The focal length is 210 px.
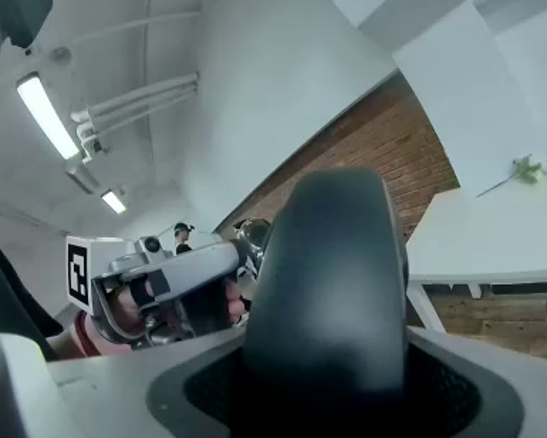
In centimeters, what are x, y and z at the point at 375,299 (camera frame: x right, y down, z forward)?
(3.6, 2.9, 6.8)

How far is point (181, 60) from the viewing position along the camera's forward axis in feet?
6.705

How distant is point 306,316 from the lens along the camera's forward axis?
6.9 centimetres

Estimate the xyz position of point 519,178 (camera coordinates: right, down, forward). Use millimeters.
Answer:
(910, -171, 467)

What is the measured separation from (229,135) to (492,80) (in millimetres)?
2190

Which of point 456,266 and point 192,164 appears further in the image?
point 192,164

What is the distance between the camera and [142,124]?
276.2 centimetres

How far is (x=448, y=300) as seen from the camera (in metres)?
1.039

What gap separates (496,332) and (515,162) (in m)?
0.880

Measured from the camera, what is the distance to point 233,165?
8.237ft

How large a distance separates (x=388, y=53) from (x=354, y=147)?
2.245 ft

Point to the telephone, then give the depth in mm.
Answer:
(323, 263), 77 mm

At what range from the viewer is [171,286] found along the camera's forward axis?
0.163 m

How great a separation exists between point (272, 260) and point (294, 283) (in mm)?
13

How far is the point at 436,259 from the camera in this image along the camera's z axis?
0.542 metres

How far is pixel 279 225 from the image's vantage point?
95mm

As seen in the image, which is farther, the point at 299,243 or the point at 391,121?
the point at 391,121

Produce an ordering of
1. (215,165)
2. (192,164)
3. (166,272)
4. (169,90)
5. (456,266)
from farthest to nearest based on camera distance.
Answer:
(192,164), (215,165), (169,90), (456,266), (166,272)
